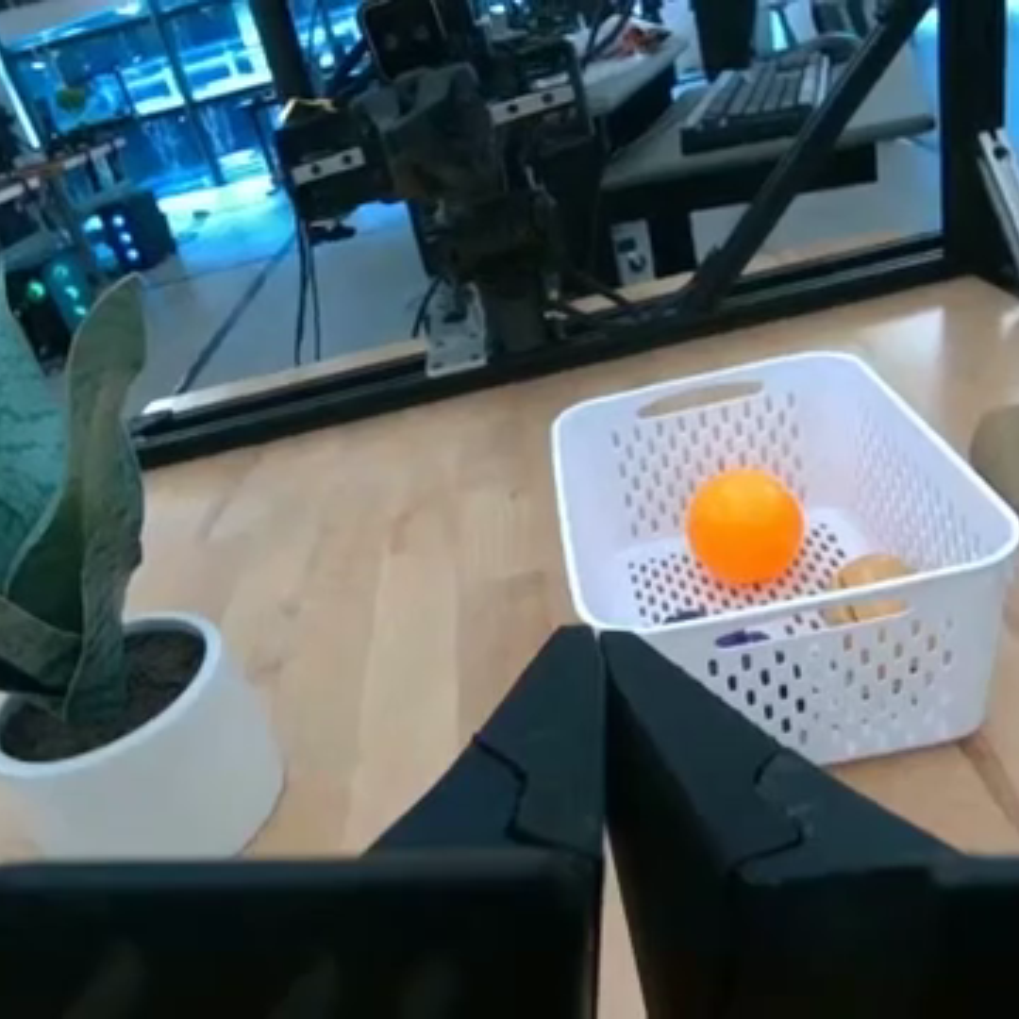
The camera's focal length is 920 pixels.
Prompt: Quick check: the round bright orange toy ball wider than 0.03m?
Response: yes

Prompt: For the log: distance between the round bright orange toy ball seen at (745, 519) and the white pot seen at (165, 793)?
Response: roughly 0.265m

